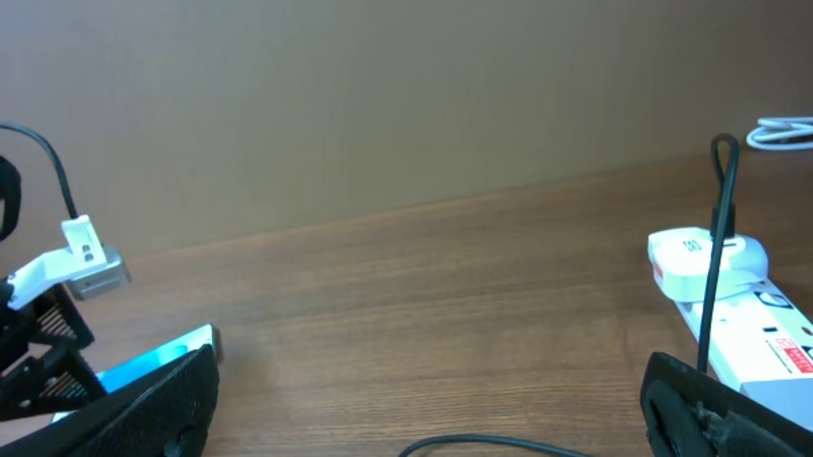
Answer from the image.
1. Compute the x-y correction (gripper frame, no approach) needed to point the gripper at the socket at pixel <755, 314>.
right: 21.6 cm; down: 11.3 cm
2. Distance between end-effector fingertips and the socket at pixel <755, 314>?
29.5 cm
